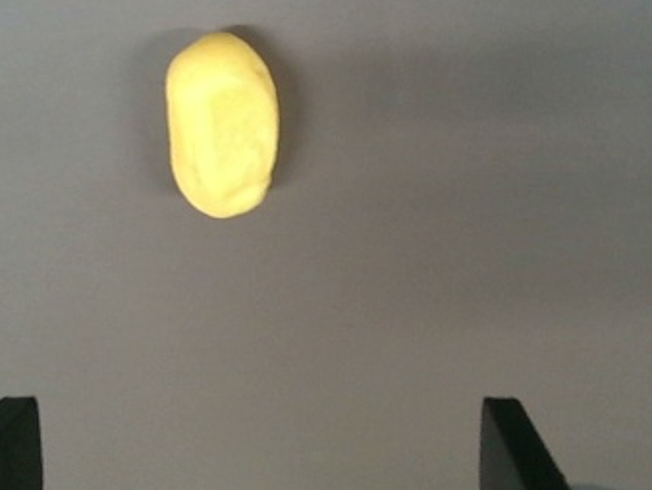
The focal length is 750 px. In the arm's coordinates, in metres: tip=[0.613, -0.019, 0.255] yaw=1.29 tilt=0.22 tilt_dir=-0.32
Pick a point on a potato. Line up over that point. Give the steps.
Potato: at (220, 122)
Spot straight below the gripper: (291, 138)
Error right in the picture: about -0.030 m
Error up in the picture: about 0.025 m
Picture right, in the arm's axes = (cos(yaw), sin(yaw)) = (cos(1.29), sin(1.29)) = (0.277, 0.961)
Picture up, in the arm's axes = (-sin(yaw), cos(yaw)) = (-0.961, 0.277)
Move = error right * picture right + error up * picture up = -0.030 * (0.277, 0.961) + 0.025 * (-0.961, 0.277) = (-0.032, -0.022) m
New position = tip + move = (0.613, -0.019) + (-0.032, -0.022) = (0.581, -0.041) m
Distance to move = sqrt((-0.032)^2 + (-0.022)^2) = 0.039 m
Lined up before the move (within 0.02 m)? 0.039 >= 0.02, so no
